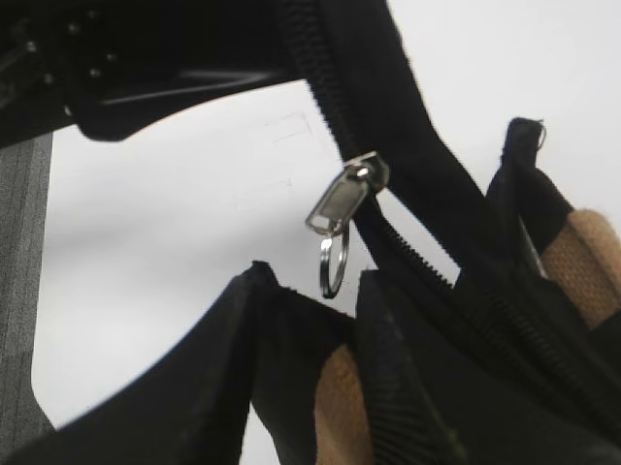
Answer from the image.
**Give the lateral move that would center the gripper on the zipper at (x=600, y=411). No need to be exact. Spell it out.**
right: six centimetres

**Could you estimate how far the zipper at (x=600, y=411) is from the camera? No need to be exact. Spell it out.**
ten centimetres

